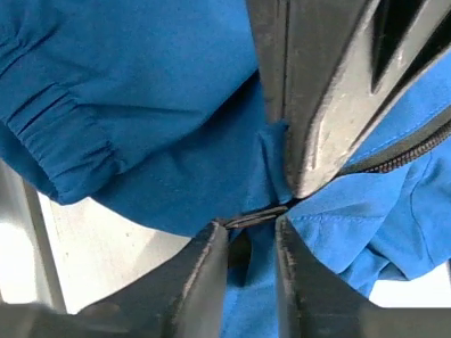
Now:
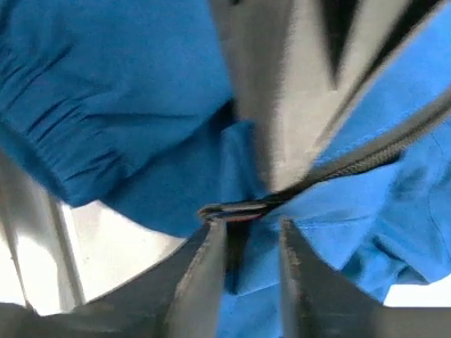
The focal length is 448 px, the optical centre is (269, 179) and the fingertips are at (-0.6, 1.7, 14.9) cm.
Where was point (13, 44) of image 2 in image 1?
out of view
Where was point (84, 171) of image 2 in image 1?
[77, 166]
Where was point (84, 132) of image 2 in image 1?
[76, 123]
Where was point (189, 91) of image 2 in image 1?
[193, 85]
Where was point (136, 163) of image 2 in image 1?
[131, 159]
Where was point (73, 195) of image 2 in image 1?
[65, 192]
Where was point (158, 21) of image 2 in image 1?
[160, 4]
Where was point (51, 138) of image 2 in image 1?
[38, 127]
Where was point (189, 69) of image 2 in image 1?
[194, 61]
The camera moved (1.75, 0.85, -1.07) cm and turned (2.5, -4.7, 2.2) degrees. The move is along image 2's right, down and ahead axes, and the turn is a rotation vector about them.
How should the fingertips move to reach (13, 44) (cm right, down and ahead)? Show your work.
Same point in image 1: out of view, so can't triangulate
Estimated depth ≈ 20.6 cm
Right of the camera ≈ -12.0 cm
Down from the camera ≈ -6.3 cm
From the fingertips = (right, down, depth) - fingertips = (-12.0, -6.3, 20.6) - (-0.6, 1.7, 14.9) = (-11.4, -8.0, 5.7) cm
Would the fingertips close on that exact spot? no
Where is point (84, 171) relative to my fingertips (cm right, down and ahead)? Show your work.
Same point in image 1: (77, 166)
Lens distortion: small
Corrected for the turn = (77, 166) rotated by (-2.5, 4.7, -2.2) degrees = (119, 192)
Parallax in x = 119 - 84 = 35 px
Pixels from centre = 119 - 269 = -150 px
Depth = (focal length × move right - pixels from centre × move ahead) / parallax = (448 × 1.75 - (-150) × (-1.07)) / 35 = (784 - 160.5) / 35 = 623.5 / 35 = 17.8 cm
Right of the camera = (x - centre x) × depth / focal length = (84 - 269) × 17.8 / 448 = -7.4 cm
Down from the camera = (y - centre y) × depth / focal length = (171 - 179) × 17.8 / 448 = -0.3 cm
From the fingertips = (right, down, depth) - fingertips = (-7.4, -0.3, 17.8) - (-0.6, 1.7, 14.9) = (-6.8, -2.0, 2.9) cm
Would the fingertips close on that exact spot? no
